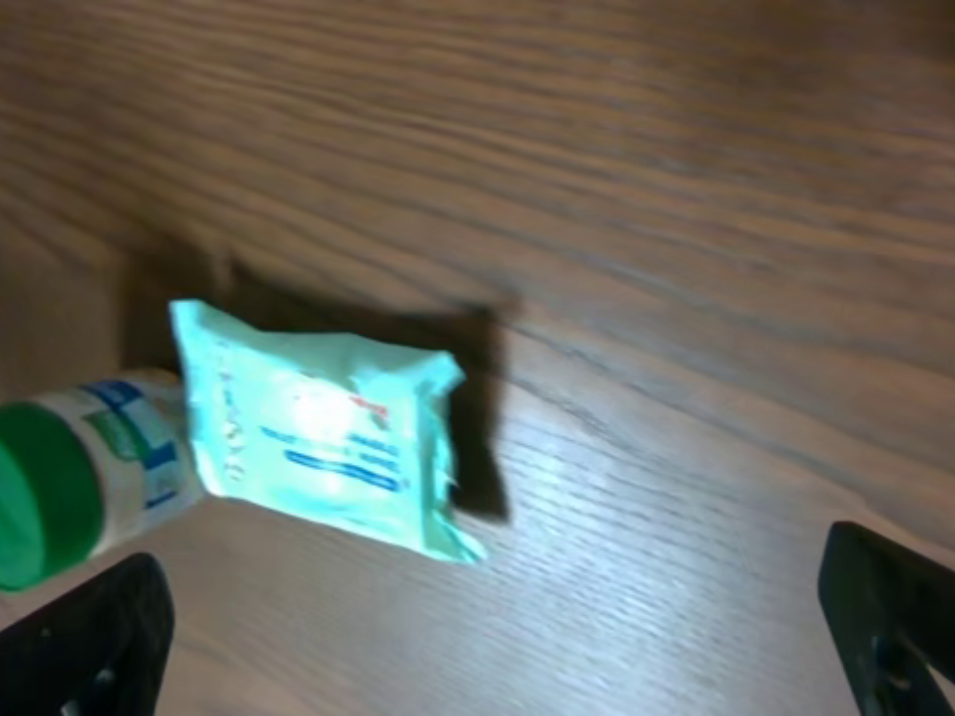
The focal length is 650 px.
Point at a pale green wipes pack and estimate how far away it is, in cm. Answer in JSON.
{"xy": [317, 406], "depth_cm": 22.2}
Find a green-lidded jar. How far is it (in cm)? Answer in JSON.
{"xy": [60, 470], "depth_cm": 22.1}
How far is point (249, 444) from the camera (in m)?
0.243
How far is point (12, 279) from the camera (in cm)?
32.1
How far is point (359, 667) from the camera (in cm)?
28.5
